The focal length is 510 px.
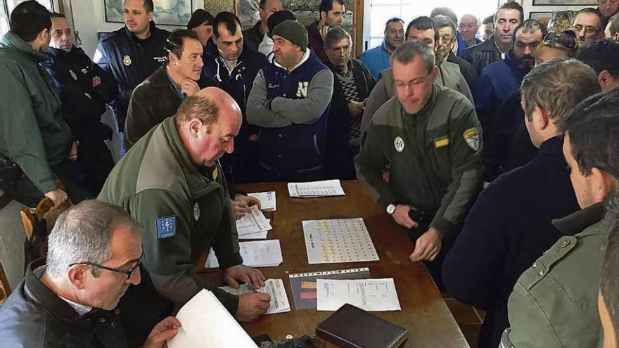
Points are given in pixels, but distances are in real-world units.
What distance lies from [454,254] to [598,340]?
67 cm

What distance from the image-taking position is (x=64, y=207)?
7.14 ft

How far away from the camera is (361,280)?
1.78 m

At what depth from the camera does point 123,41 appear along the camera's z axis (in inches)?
143

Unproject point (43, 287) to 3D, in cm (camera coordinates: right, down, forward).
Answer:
(-64, 27, 122)

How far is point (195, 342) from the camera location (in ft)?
4.66

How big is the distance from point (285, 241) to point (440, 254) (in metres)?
0.68

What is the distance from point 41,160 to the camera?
2605 mm

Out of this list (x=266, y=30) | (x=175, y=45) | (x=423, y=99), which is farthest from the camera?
(x=266, y=30)

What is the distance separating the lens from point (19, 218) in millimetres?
2951

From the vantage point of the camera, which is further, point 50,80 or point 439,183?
point 50,80

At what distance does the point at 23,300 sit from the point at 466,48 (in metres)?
3.98

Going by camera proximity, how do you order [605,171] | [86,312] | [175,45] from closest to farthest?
[605,171], [86,312], [175,45]

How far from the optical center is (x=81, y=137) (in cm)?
329

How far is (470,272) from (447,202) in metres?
0.59

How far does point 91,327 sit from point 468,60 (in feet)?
11.1

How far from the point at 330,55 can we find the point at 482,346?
2.25m

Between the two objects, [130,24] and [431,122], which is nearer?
[431,122]

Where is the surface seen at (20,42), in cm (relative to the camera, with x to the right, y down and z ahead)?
(-150, -68, 266)

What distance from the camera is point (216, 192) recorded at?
1.84m

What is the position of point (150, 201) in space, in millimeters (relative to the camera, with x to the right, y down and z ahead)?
(-480, 83, 1538)

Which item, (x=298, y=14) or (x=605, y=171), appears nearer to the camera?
(x=605, y=171)

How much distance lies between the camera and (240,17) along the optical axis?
484 cm
